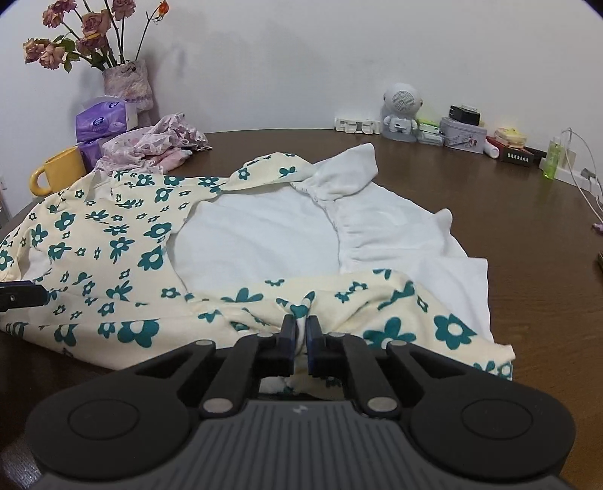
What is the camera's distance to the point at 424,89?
53.3cm

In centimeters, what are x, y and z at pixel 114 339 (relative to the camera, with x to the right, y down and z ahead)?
(-11.8, 5.2, 14.3)

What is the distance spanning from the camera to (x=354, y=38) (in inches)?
19.20

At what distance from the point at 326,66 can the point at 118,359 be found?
0.662 metres

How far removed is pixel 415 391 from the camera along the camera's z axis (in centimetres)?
6.4

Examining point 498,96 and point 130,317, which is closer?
point 130,317

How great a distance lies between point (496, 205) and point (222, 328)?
1.214 feet

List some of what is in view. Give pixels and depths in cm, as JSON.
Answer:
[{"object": "brown wooden table", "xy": [471, 181], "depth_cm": 38.0}, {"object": "small white robot-shaped speaker", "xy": [401, 113], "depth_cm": 53.1}, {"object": "flowered garment", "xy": [124, 241], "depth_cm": 23.5}, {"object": "white gathered cuff", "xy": [351, 166], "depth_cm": 32.1}]

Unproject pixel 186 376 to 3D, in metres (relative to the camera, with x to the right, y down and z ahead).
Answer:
(-0.031, 0.033, 0.067)

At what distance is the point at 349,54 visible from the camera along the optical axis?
515 mm

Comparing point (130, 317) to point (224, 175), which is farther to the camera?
point (224, 175)

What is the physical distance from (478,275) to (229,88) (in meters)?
0.671

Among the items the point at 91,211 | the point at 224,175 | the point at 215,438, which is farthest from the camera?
the point at 224,175

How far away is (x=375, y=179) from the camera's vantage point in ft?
1.204

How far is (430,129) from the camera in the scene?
0.535 meters

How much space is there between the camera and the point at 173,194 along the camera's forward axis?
0.314m

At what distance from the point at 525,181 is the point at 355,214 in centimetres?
43.1

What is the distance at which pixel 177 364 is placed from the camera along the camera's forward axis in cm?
7.9
